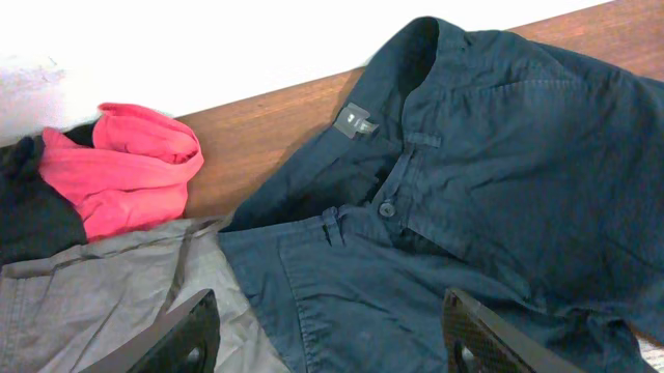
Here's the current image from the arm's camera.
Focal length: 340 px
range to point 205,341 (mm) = 87
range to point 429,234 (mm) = 361
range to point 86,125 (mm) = 414
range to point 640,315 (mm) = 302
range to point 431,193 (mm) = 380
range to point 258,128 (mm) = 428
